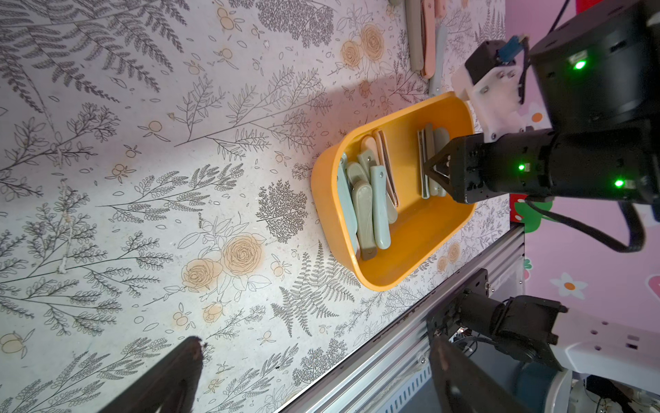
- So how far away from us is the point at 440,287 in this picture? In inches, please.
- Approximately 16.8 inches.
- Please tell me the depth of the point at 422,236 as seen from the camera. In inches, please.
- Approximately 12.4 inches.
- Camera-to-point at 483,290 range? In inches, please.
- Approximately 19.3 inches.
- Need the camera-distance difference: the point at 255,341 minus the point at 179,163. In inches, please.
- Approximately 2.0 inches.
